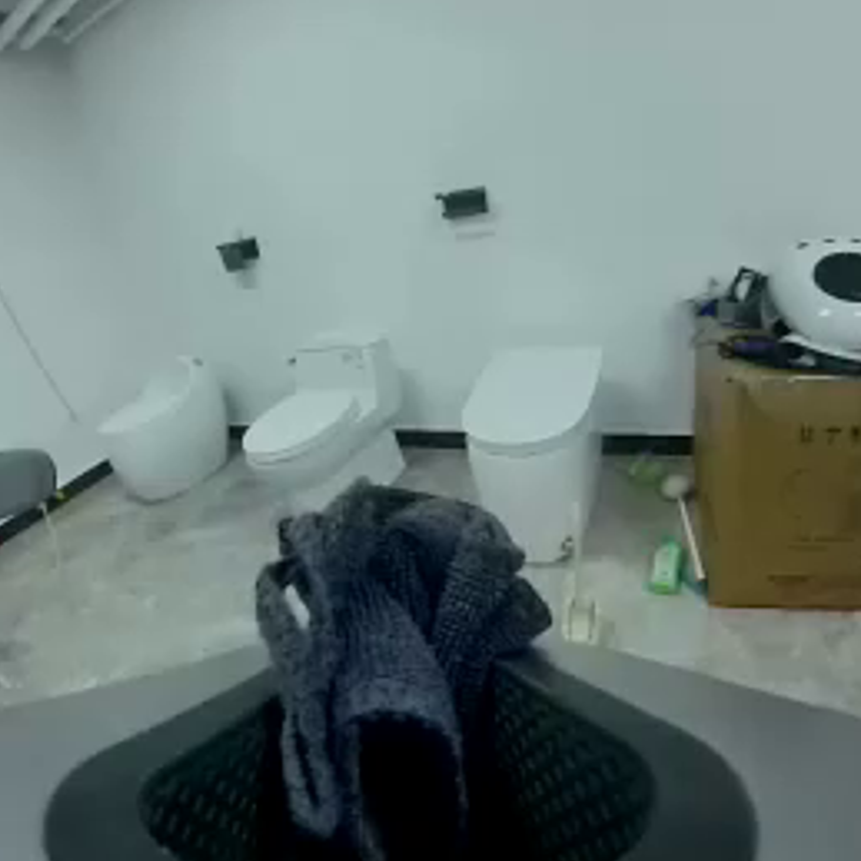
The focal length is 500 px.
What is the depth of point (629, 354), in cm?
183.2
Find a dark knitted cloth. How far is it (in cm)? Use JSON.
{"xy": [413, 590], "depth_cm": 9.0}
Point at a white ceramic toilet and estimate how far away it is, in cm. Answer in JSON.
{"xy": [317, 443], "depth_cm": 164.2}
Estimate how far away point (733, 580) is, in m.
1.112
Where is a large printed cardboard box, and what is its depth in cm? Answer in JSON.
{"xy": [812, 467], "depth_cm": 92.0}
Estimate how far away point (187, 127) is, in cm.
221.4
